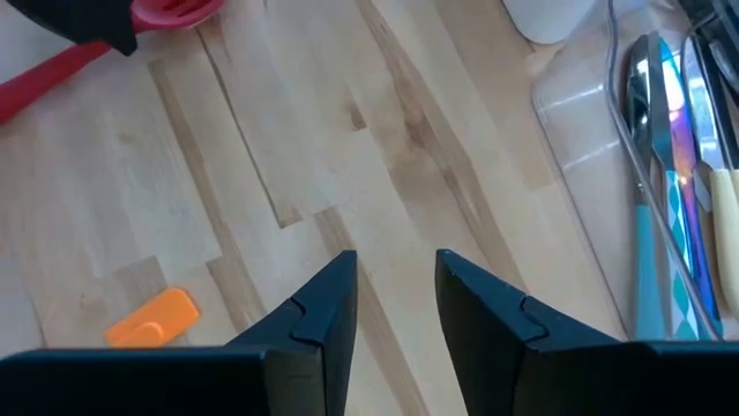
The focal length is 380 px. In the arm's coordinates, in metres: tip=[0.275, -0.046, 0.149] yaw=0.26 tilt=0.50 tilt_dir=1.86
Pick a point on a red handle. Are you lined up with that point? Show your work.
Red handle: at (21, 90)
Where the gripper would land: (386, 263)
Gap right in the image ≈ -0.256 m
Gap up in the image ≈ 0.117 m
Image right, in the arm's axes = (cos(yaw), sin(yaw)) = (cos(0.26), sin(0.26)) = (0.966, 0.257)
Image up, in the arm's axes = (-sin(yaw), cos(yaw)) = (-0.257, 0.966)
Move = gap right × image right + gap up × image up = -0.256 × (0.966, 0.257) + 0.117 × (-0.257, 0.966) = (-0.277, 0.047) m
Target = tip + move = (0.275, -0.046) + (-0.277, 0.047) = (-0.002, 0.001) m
Distance to move = √((-0.277)² + 0.047²) = 0.281 m
Lined up (within 0.02 m)? 0.281 ≥ 0.02, so no
